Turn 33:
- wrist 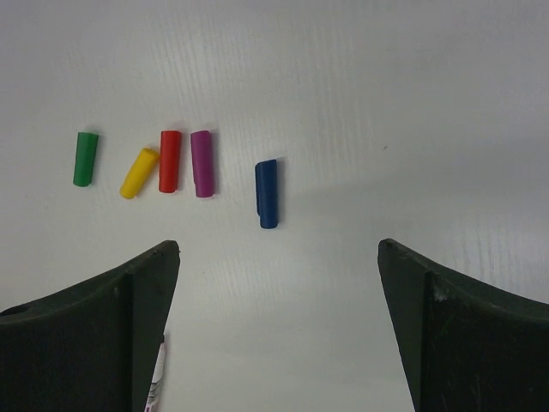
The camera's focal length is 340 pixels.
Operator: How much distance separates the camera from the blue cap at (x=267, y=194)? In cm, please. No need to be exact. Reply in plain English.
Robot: Depth: 20 cm.
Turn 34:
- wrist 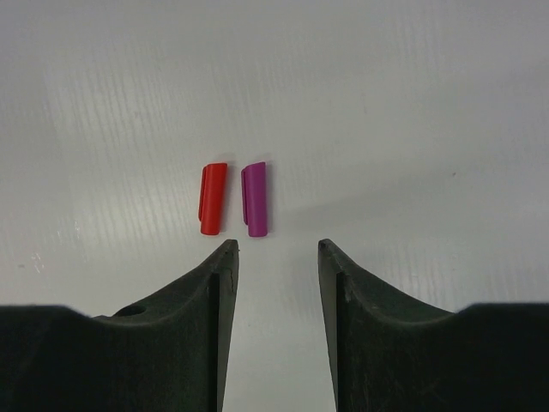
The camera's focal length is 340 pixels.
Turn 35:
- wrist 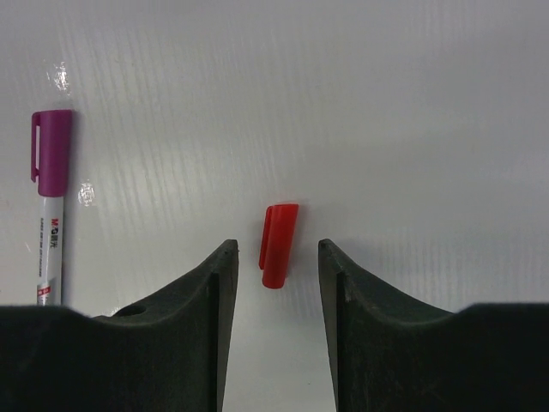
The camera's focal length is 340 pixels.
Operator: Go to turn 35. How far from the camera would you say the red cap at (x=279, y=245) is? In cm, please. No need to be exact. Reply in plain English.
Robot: Its depth is about 16 cm.
